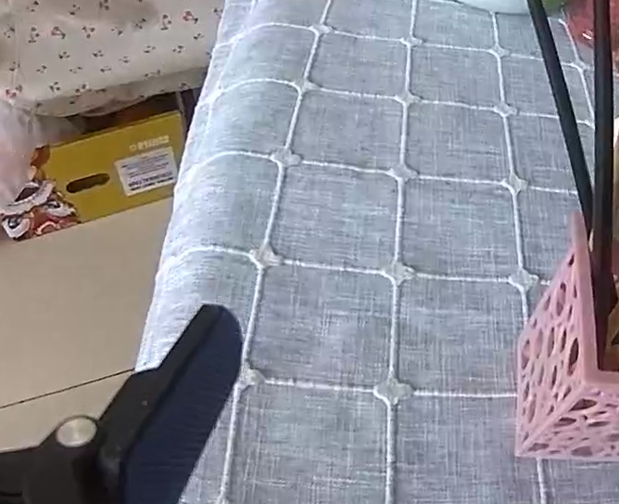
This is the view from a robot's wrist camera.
Depth to the point at (607, 394), please. Measure in cm. Roughly is fine. Just the number.

18

Depth to the point at (510, 132), please. Measure in cm. Roughly is fine. Just the number.

36

Depth to the point at (270, 316), please. Measure in cm. Roughly is fine. Just the number.

29

Depth to the point at (81, 332), please. Measure in cm. Roughly is fine. Just the number.

62

Depth to the point at (407, 275), please. Measure in cm. Roughly is fine. Just the number.

30

Depth to the point at (48, 331), please. Measure in cm. Roughly is fine. Just the number.

62

Find out if the point at (380, 437) is farther than 40 centimeters from the camera
(Y/N)

N.

